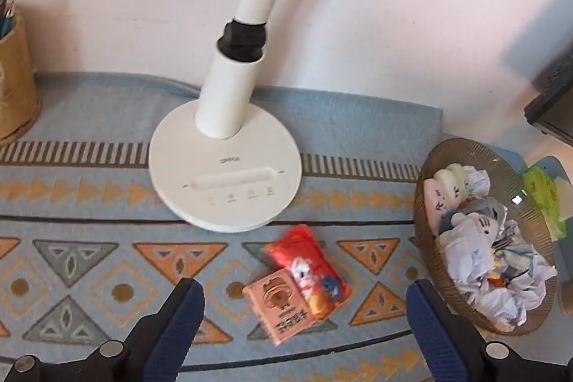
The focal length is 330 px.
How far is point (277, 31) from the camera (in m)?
0.32
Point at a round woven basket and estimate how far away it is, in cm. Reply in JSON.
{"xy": [506, 185], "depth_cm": 43.4}
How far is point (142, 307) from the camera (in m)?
0.24
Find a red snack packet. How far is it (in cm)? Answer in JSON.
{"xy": [298, 253], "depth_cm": 29.2}
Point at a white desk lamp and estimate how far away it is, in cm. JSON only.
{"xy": [223, 163], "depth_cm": 31.6}
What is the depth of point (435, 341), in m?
0.09
